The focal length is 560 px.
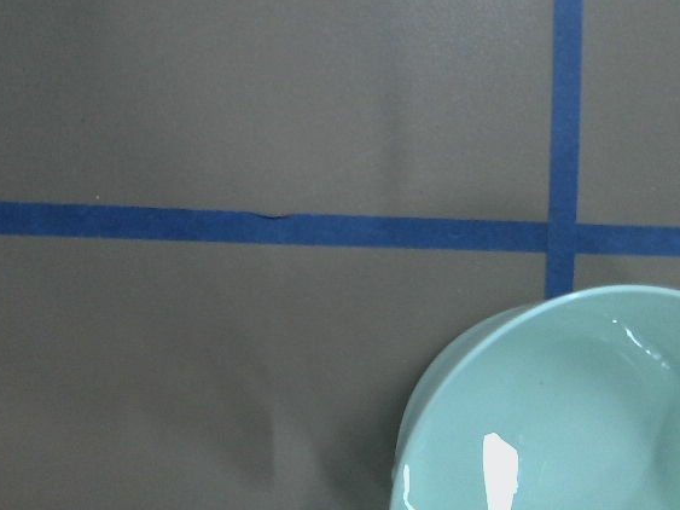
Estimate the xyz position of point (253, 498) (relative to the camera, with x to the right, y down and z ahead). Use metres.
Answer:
(-0.029, 0.081, 0.188)

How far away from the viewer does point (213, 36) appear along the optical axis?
177 millimetres

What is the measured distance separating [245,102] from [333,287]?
67 millimetres

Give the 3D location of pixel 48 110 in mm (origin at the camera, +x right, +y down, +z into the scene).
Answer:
(-91, -45, 173)

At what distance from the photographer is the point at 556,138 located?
19.3 centimetres

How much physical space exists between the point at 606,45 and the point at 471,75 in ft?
0.162

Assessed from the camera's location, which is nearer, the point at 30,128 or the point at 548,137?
the point at 30,128

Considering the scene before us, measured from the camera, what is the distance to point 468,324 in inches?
7.61

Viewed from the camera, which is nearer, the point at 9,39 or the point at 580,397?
the point at 9,39

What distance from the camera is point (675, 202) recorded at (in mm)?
200

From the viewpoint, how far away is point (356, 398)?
19.0 cm

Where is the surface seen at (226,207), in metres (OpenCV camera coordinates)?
(-0.037, -0.015, 0.181)

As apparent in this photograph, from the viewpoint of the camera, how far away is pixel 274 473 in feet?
0.617

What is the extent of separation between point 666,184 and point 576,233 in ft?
0.123

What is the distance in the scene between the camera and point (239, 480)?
0.187m

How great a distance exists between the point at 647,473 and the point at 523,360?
5.9cm

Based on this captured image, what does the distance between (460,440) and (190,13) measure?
0.165 m

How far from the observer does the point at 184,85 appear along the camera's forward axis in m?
0.177

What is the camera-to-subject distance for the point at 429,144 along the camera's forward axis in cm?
18.8

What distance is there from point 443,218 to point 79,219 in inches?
4.66
